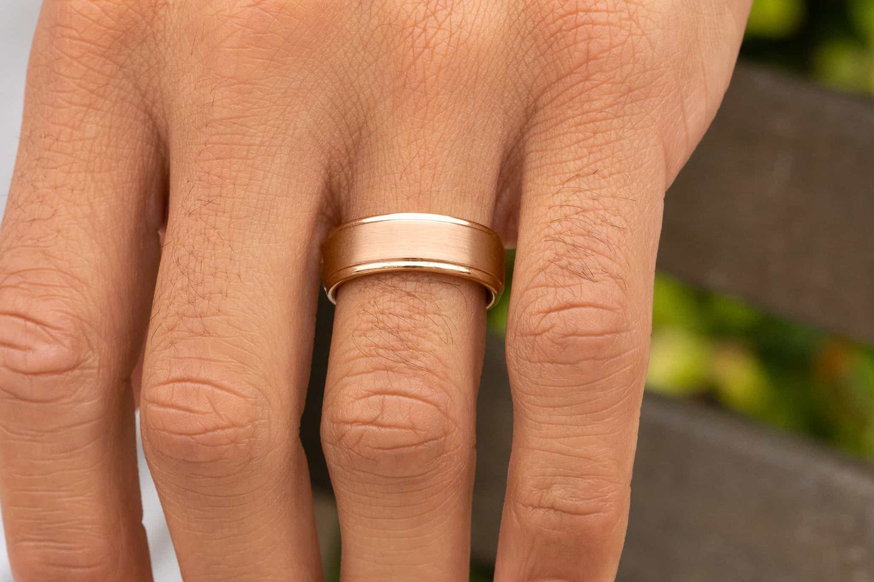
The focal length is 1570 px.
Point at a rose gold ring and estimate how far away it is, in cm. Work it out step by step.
Position in the image: (413, 250)
Edge pixels: (322, 249), (505, 254)
Size in the image = sqrt((505 - 322)^2 + (254 - 249)^2) = 183 px
Physical size: about 2.3 cm
Distance = focal length * physical size / size in the image = 1570 * 2.3 / 183 = 19.7 cm
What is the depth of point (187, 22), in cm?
20.6
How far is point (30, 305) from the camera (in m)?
0.203
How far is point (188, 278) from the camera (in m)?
0.197
